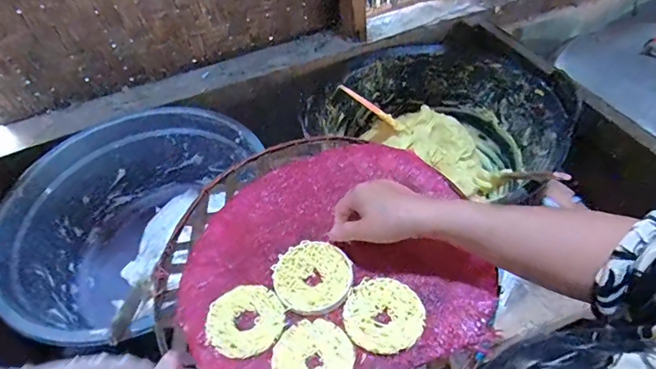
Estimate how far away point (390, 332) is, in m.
0.439
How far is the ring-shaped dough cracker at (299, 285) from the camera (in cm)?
48.6
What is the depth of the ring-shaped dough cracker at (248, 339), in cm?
45.8
